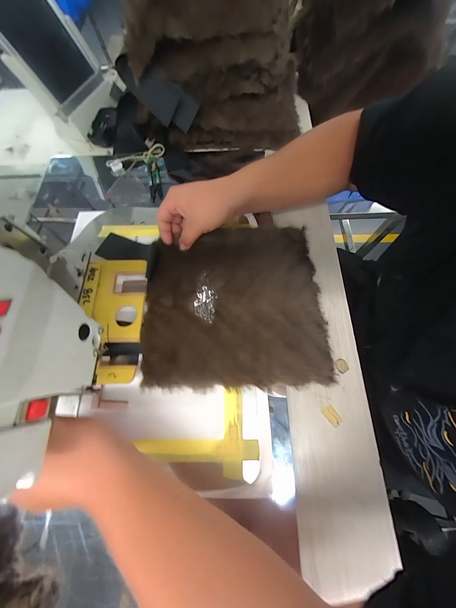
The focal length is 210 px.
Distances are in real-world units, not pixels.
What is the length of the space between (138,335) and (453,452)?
1.138 feet

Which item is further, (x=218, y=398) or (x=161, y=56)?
(x=161, y=56)

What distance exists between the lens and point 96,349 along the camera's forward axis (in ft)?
0.751

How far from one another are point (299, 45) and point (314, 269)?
51.8 cm

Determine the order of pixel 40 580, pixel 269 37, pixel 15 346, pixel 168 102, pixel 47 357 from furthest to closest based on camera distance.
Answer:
pixel 168 102 > pixel 269 37 > pixel 40 580 > pixel 47 357 > pixel 15 346

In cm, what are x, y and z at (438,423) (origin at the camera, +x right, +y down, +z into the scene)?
(18.9, 10.8, 19.2)

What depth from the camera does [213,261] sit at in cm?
33.3

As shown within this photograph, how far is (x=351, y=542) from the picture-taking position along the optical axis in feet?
0.802

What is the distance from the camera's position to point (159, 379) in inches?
11.15

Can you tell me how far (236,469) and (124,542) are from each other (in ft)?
0.431

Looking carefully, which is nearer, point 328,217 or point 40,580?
point 40,580

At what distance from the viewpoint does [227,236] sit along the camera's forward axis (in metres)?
0.346

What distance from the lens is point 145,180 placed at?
44.5cm

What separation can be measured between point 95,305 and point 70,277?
63 millimetres

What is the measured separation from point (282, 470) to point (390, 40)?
0.751 m

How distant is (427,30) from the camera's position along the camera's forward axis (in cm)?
40.1

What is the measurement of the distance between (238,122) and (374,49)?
296 mm

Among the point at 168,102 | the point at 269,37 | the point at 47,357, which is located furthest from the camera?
the point at 168,102

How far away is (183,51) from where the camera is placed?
34.4cm

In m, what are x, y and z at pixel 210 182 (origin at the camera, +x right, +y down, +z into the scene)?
(-0.025, -0.172, 0.302)

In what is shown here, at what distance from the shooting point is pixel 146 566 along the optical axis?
0.159 meters

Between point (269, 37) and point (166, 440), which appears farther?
point (269, 37)

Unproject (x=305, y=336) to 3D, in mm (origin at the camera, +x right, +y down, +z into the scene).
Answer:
(109, 47, 303)
